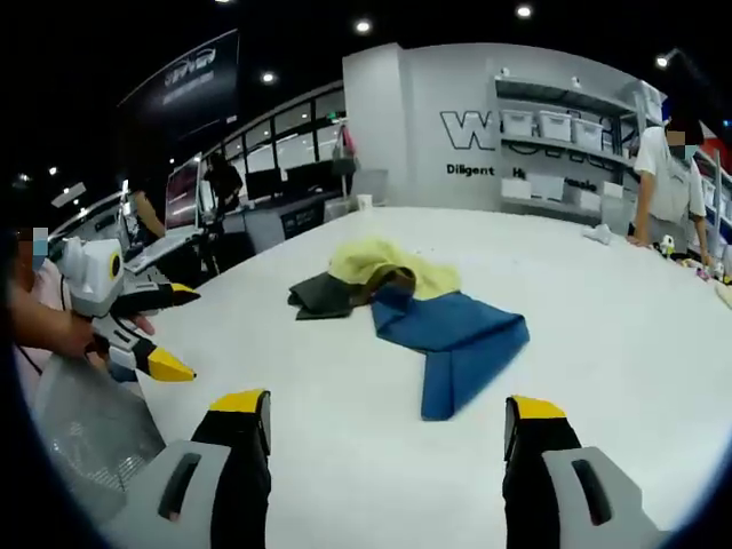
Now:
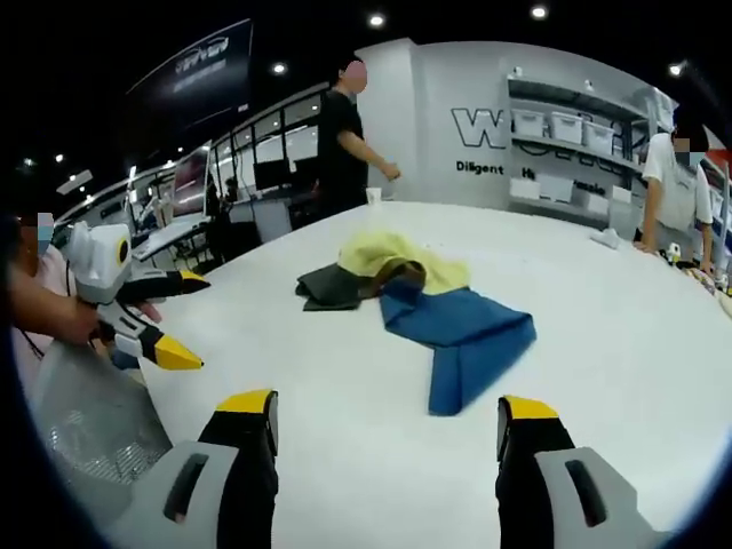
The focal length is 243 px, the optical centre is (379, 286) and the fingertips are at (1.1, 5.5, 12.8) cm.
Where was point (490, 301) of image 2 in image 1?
[481, 304]
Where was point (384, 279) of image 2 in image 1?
[375, 286]
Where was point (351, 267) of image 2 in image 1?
[342, 275]
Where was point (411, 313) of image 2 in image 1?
[401, 319]
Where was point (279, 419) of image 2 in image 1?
[272, 419]
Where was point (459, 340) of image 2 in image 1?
[450, 344]
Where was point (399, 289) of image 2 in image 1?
[390, 296]
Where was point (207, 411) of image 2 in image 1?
[201, 414]
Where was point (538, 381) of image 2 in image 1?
[532, 382]
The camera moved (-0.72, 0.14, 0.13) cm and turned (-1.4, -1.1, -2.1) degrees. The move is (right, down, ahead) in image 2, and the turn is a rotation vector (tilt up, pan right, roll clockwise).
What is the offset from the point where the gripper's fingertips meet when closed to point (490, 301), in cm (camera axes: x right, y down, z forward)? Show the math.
In image 1: (481, 304)
Lens distortion: small
With the camera's turn undone = (481, 304) rotated by (1.4, 1.1, 2.1) degrees = (486, 302)
Disparity in x = 486 - 490 = -4 px, too small to triangulate
Estimated depth ≈ 33.9 cm
Right of the camera ≈ 16.6 cm
Down from the camera ≈ 2.2 cm
Offset = (right, down, depth) - fingertips = (16.6, 2.2, 33.9) - (1.1, 5.5, 12.8) = (15.5, -3.3, 21.1) cm
Between the fingers? no
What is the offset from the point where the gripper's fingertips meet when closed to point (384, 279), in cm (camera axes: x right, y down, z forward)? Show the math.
In image 1: (375, 286)
Lens distortion: small
With the camera's turn undone = (375, 286) rotated by (1.4, 1.1, 2.1) degrees = (380, 280)
Disparity in x = 380 - 384 = -4 px, too small to triangulate
Estimated depth ≈ 37.0 cm
Right of the camera = (x - centre x) × depth / focal length = (384 - 379) × 37.0 / 243 = 0.8 cm
Down from the camera = (y - centre y) × depth / focal length = (279 - 286) × 37.0 / 243 = -1.1 cm
Offset = (right, down, depth) - fingertips = (0.8, -1.1, 37.0) - (1.1, 5.5, 12.8) = (-0.3, -6.6, 24.2) cm
Between the fingers? no
